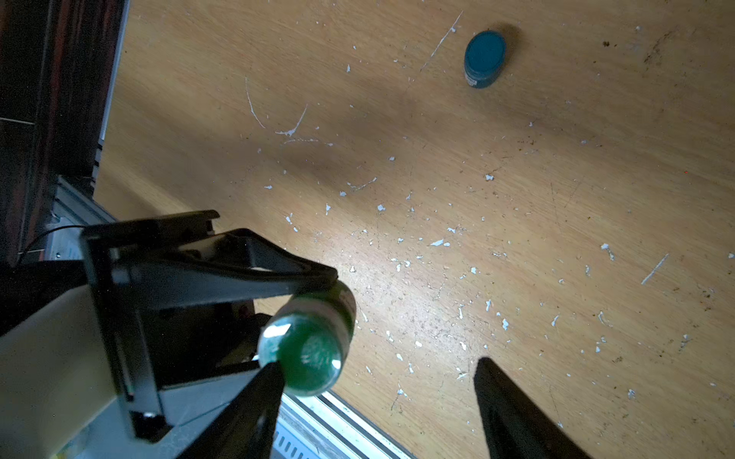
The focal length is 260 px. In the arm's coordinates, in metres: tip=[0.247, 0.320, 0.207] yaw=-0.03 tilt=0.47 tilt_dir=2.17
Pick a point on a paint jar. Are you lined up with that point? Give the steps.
Paint jar: pixel (483, 54)
Where the gripper would land: (425, 260)
Offset right in the image ≈ 0.048 m
Offset up in the image ≈ 0.177 m
Image right, in the arm's axes = (cos(yaw), sin(yaw)) = (cos(-0.03), sin(-0.03)) = (1.000, -0.030)
Image up, in the arm's axes = (-sin(yaw), cos(yaw)) = (0.030, 1.000)
Move = offset right * image right + offset up * image up = 0.048 * (1.000, -0.030) + 0.177 * (0.030, 1.000) = (0.053, 0.176) m
Target = tip + move = (0.247, 0.320) + (0.053, 0.176) = (0.300, 0.496) m
Length of the move = sqrt(0.053^2 + 0.176^2) = 0.184 m
Lined up (within 0.02 m)? 0.184 >= 0.02, so no
